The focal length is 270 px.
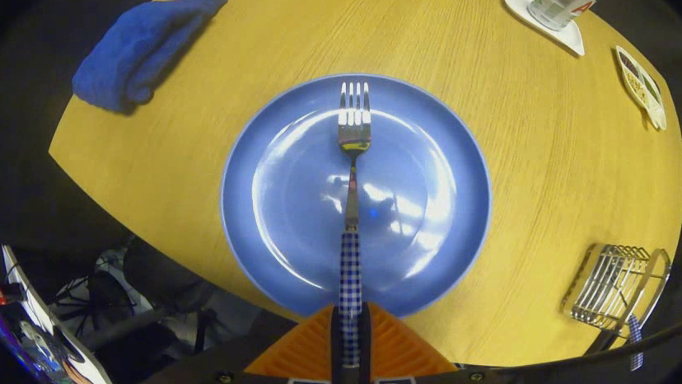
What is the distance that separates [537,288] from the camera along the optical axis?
0.195 m

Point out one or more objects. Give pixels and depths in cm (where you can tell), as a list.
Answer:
- fork (352, 167)
- blue plate (280, 226): 20.6 cm
- wire cutlery holder (614, 285)

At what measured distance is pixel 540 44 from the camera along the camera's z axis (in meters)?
0.219

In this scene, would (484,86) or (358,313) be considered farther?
(484,86)

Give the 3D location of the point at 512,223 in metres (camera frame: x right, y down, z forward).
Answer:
(0.151, 0.031, 0.203)

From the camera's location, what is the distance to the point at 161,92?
0.238 meters

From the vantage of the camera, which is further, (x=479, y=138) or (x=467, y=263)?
(x=479, y=138)

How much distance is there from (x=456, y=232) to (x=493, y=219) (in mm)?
43

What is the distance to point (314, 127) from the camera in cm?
20.9

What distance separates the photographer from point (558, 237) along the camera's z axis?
0.649ft

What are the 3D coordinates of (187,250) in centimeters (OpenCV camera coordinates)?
(-14.4, 6.1, 21.8)

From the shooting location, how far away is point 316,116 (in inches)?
8.23

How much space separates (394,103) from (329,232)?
129 mm

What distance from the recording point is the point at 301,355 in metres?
0.084

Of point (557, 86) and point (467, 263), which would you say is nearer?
point (467, 263)

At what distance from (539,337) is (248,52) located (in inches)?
18.29

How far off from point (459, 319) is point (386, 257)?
0.321 feet

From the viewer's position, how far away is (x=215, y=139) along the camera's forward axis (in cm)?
22.6
